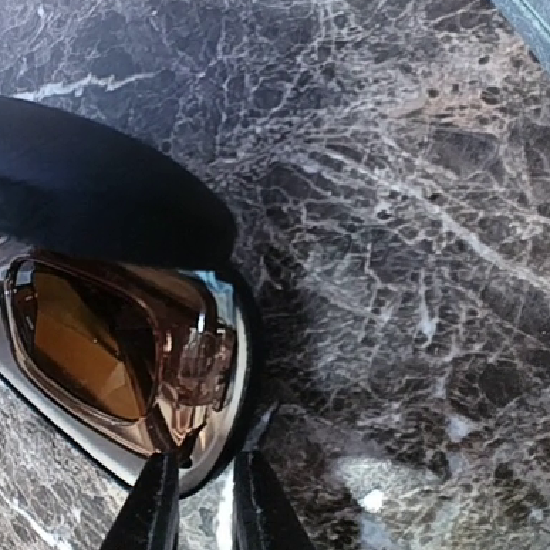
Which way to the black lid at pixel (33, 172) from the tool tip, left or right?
left
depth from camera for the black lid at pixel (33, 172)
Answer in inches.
3
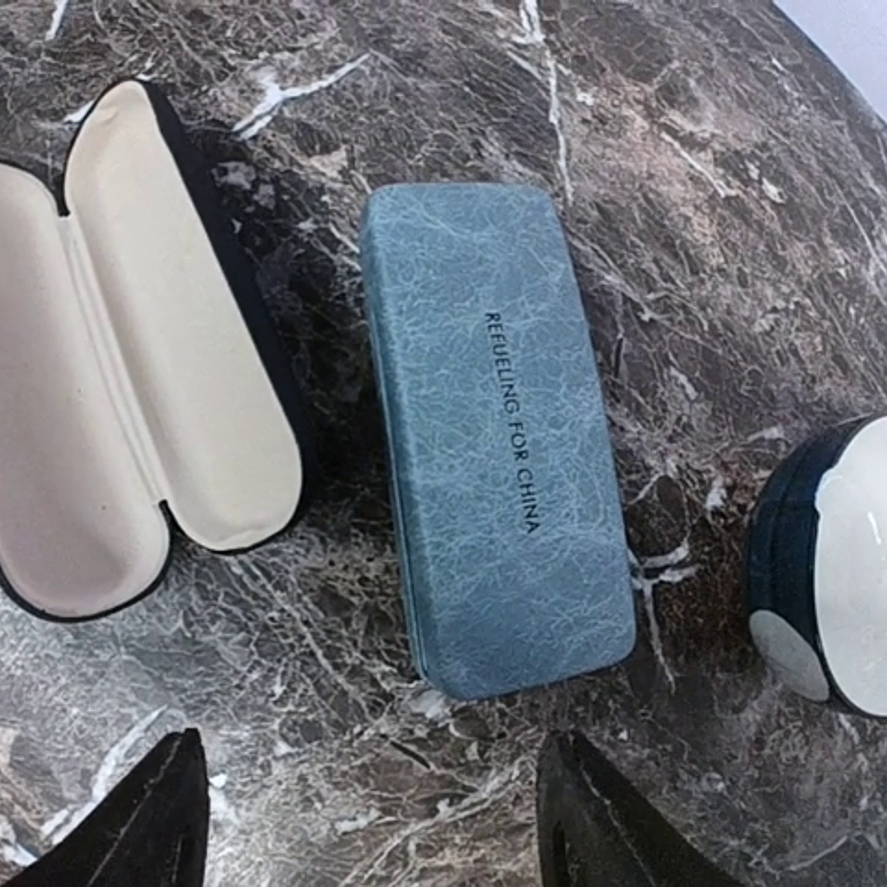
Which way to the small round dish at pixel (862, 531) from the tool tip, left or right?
right
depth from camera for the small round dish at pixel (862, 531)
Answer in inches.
6
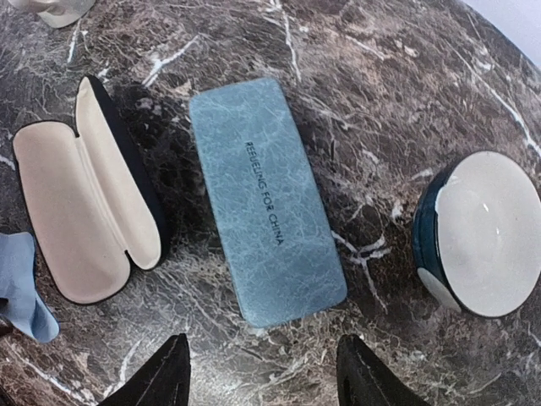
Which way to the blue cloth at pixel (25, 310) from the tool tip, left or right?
left
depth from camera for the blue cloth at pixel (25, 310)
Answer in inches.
7
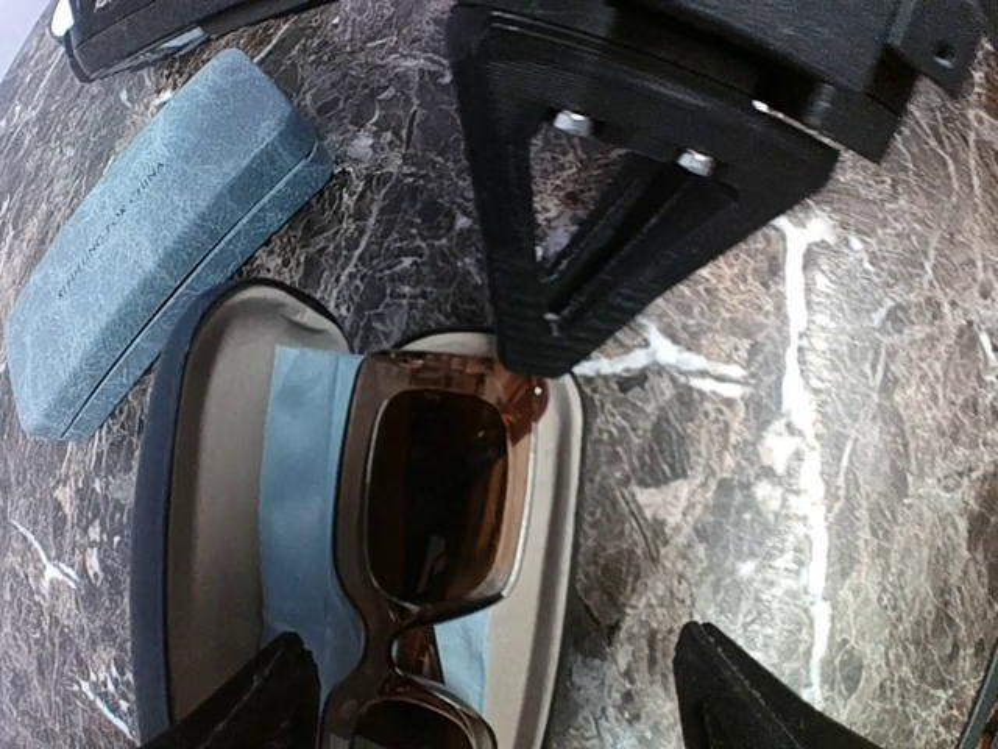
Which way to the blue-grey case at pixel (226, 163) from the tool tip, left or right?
left
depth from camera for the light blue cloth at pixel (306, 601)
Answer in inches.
4
